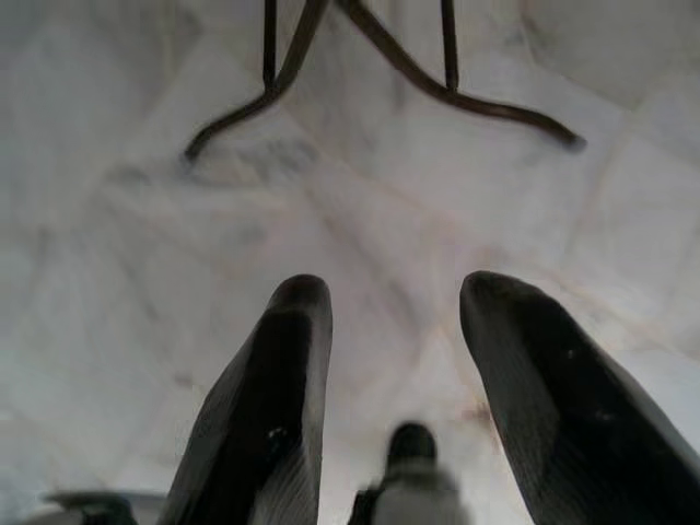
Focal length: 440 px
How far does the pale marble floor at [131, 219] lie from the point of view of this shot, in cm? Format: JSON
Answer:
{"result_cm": 80.4}
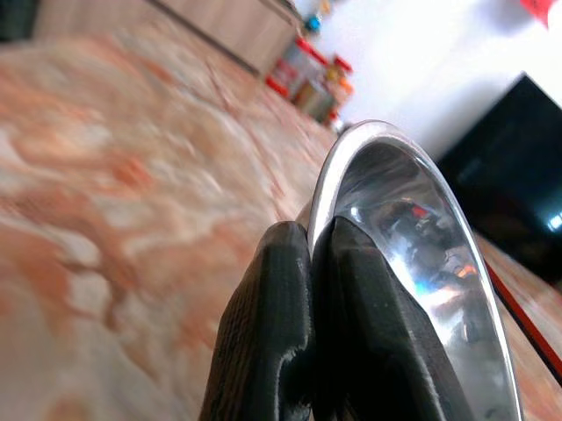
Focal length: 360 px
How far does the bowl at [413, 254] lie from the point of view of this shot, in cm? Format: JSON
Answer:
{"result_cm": 19.5}
